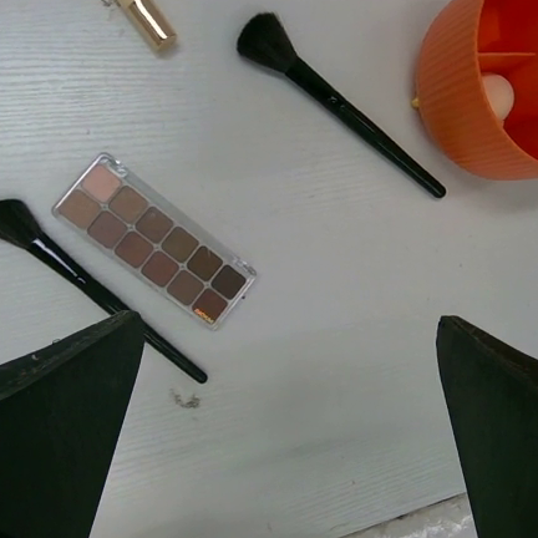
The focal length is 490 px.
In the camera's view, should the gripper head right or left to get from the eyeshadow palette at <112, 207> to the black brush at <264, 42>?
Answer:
Right
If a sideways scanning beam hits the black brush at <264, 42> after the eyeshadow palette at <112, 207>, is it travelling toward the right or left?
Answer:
Right
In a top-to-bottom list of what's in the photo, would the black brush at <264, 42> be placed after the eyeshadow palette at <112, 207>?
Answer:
No
